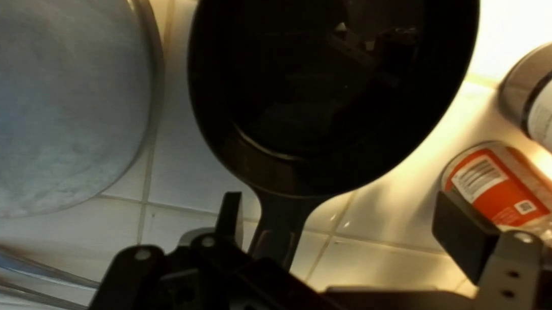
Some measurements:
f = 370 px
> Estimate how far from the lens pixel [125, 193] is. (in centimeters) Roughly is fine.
Estimated at 20 centimeters.
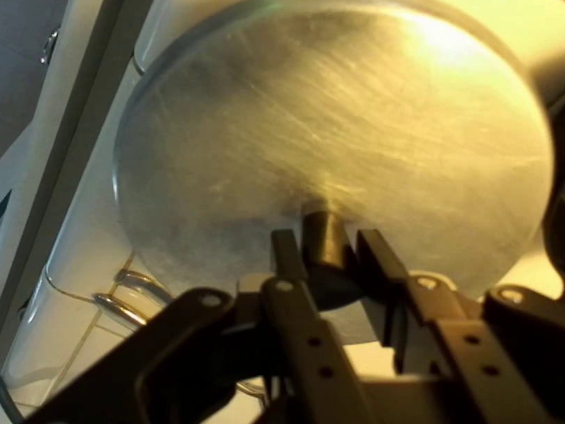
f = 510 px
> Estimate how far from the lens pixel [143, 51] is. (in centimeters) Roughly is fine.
Estimated at 20 centimeters.
